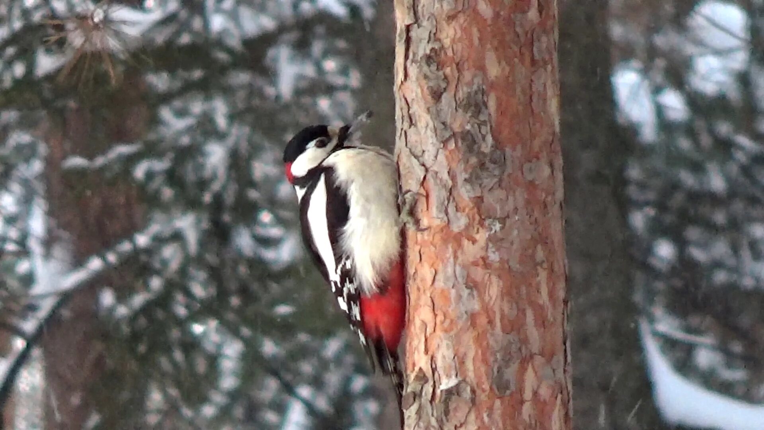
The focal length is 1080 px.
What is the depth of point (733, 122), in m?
1.018
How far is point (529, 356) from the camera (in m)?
0.718
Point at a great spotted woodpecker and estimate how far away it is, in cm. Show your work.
Position in the image: (354, 231)
Edges: (322, 126), (398, 399)
Span in the image = sqrt((398 - 322)**2 + (399 - 126)**2) = 283 px
True span ~ 21.5 cm
Depth = focal length * true span / span in the image = 1080 * 21.5 / 283 = 82.0 cm
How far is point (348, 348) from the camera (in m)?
1.120
